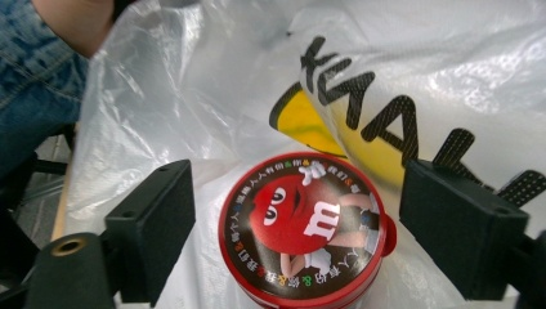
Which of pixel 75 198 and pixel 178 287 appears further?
pixel 75 198

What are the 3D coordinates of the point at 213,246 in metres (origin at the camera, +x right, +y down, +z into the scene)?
(-0.039, 0.060, 0.182)

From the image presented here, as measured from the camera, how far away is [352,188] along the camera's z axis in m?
0.110

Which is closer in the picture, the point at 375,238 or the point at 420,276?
the point at 375,238

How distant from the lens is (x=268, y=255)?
102 millimetres

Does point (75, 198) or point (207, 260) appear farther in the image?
point (75, 198)

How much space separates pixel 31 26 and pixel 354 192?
0.268 metres

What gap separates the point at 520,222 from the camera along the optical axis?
0.062 meters

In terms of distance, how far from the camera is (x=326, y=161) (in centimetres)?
11.8

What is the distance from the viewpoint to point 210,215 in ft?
0.647

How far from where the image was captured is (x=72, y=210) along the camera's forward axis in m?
0.230

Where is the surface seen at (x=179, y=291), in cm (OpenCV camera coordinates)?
(-5.6, 8.3, 16.7)

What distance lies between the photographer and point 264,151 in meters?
0.218

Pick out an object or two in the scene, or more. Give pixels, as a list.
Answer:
- bag (193, 97)
- tin (300, 225)

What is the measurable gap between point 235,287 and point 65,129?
0.296 m

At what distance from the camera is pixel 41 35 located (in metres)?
0.219

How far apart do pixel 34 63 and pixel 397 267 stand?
0.304m

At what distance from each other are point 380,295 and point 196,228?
0.121 metres
